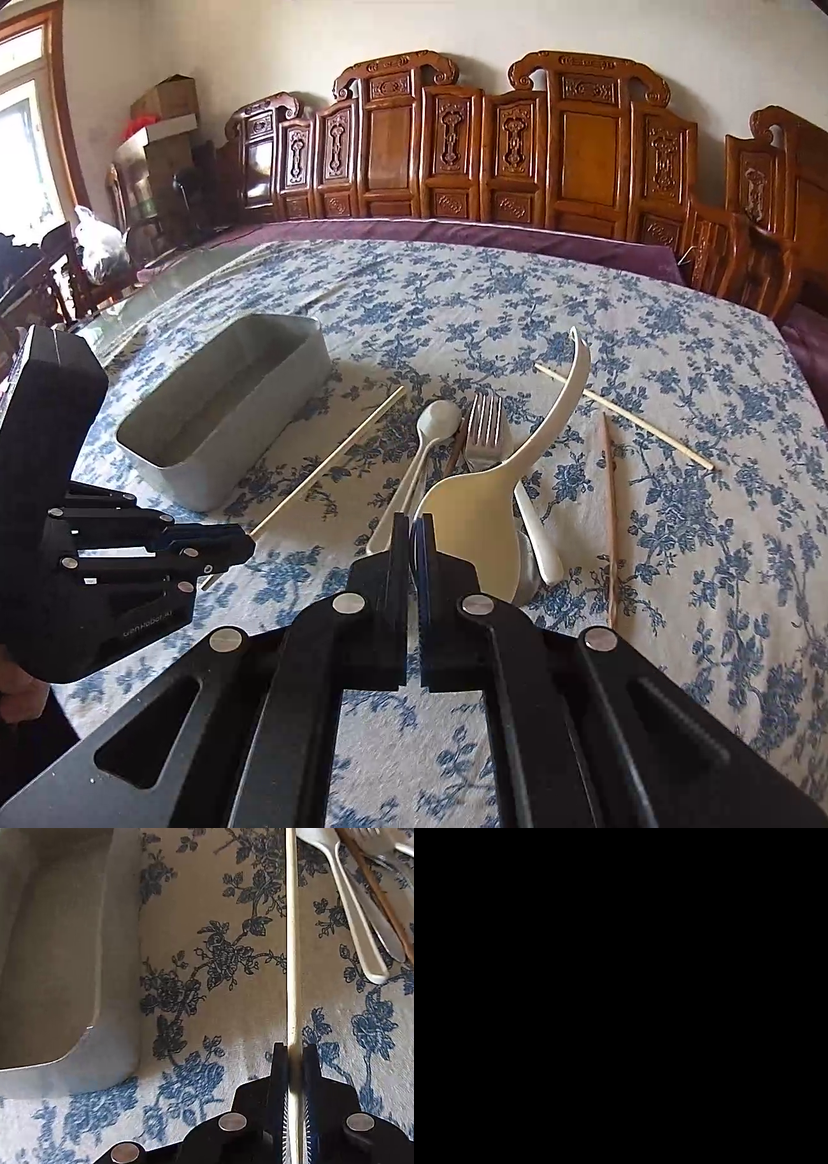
Need depth of point (386, 1111) from the camera. Tell me briefly.
Estimated at 5.7 inches.
How much farther off is the grey metal tray located at (31, 944) than the white spoon located at (342, 883)? Tell me briefly.
About 1.6 inches.
How far from the camera would you say point (82, 1144) is? Tell me briefly.
Its depth is about 6.7 inches.
How far does point (73, 991) lie from the point of view of this shot? Tell me briefly.
That's 8.2 inches.
What's the spatial distance between the white spoon located at (342, 883) and point (177, 854)? Tell me briefly.
Somewhere around 4.8 inches.
Estimate depth: point (346, 1043). Tell me briefly.
I'd estimate 6.4 inches.
